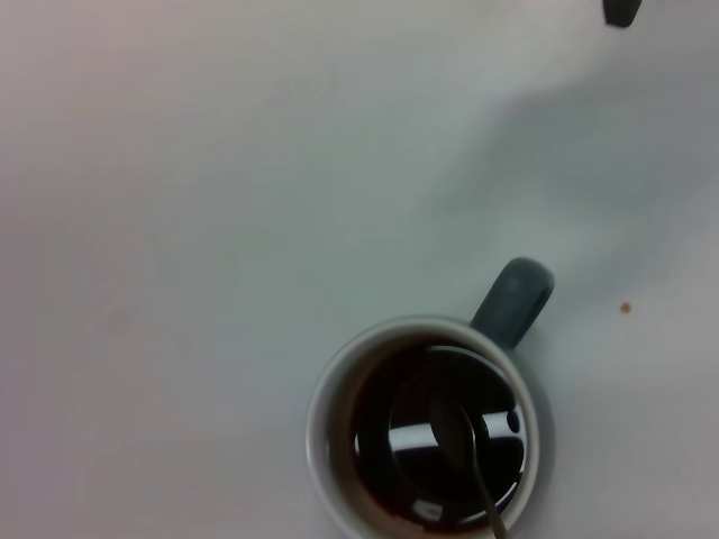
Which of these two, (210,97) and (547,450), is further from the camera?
(210,97)

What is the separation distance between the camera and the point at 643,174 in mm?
311

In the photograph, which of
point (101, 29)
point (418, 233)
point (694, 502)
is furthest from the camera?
point (101, 29)

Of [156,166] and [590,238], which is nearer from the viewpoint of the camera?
[590,238]

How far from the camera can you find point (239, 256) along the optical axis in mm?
352

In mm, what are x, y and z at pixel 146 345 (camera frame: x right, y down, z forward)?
(-106, 38, 355)

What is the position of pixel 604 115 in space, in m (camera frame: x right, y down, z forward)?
(0.117, -0.073, 0.320)

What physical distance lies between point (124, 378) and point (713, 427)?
0.904 ft

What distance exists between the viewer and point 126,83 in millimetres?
388

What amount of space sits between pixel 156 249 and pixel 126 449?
0.339ft

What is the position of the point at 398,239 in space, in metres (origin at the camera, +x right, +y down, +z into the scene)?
(0.023, -0.016, 0.333)

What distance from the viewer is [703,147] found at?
30.7 centimetres

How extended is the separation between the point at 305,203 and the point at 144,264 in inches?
3.65

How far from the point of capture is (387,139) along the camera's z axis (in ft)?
1.13

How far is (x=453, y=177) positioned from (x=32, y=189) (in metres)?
0.24

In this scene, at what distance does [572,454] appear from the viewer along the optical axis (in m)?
0.30

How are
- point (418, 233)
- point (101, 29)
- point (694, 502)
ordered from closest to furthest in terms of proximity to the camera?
point (694, 502) → point (418, 233) → point (101, 29)

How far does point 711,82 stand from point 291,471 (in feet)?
0.86

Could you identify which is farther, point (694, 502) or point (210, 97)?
point (210, 97)

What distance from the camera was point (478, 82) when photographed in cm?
33.8

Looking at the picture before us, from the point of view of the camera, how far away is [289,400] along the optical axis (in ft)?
1.09

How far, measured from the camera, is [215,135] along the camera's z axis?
0.37 meters

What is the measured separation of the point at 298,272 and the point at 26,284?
0.16m
